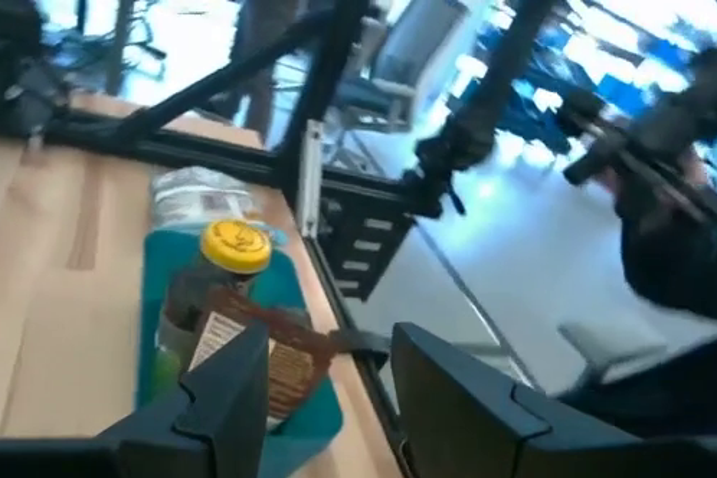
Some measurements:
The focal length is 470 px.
Cutting the print down the middle and keeping only the left piece, would you still have most of the yellow lid?
=> Yes.
Trimming the picture strip by strip from its top, does the brown taco seasoning packet at [303, 350] survive longer than the yellow lid?
=> Yes.
If a hook dragged the yellow lid horizontally until it lined up with the picture's centre, would it move left or right?
=> Right.
